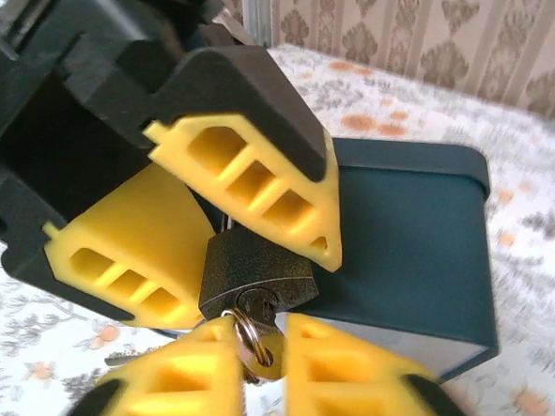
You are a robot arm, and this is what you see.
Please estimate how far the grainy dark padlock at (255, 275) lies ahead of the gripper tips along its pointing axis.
1.1 centimetres
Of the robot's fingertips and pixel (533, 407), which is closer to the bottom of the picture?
Pixel (533, 407)
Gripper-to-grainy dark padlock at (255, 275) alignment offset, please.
Left by 0.1 centimetres, up by 1.0 centimetres
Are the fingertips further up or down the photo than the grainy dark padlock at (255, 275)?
Down
